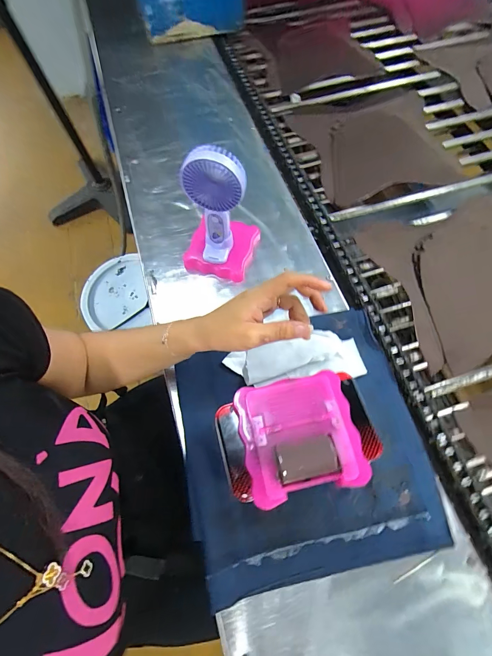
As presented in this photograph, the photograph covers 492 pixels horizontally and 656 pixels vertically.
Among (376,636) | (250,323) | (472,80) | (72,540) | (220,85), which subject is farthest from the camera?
(472,80)

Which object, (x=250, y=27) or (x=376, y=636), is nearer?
(x=376, y=636)

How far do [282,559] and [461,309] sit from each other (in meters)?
0.449

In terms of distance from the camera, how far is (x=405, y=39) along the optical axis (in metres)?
0.817

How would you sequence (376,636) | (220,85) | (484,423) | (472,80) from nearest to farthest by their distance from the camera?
1. (376,636)
2. (484,423)
3. (220,85)
4. (472,80)

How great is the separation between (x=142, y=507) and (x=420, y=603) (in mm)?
337

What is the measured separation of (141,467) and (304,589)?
24.9 cm

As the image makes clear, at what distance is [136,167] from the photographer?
2.052 feet

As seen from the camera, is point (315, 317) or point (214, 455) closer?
point (214, 455)

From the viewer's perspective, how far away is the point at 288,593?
0.349 metres

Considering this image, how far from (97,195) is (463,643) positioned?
5.701 ft

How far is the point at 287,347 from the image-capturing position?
0.437 meters

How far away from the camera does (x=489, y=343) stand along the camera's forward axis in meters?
0.481

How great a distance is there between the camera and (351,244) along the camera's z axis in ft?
1.812

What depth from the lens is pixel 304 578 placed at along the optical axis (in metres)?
0.352

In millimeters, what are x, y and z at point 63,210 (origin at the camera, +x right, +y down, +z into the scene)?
(-875, -565, 1499)

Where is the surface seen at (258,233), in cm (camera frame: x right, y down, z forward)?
(2.0, -15.8, 52.3)

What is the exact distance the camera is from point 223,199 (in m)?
0.407

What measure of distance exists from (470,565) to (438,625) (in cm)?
7.2

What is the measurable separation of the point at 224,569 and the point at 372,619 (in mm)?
172

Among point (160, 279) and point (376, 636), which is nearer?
point (376, 636)

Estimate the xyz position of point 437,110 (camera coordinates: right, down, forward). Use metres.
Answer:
(0.436, -0.496, 0.710)

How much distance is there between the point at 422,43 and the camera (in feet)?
2.649
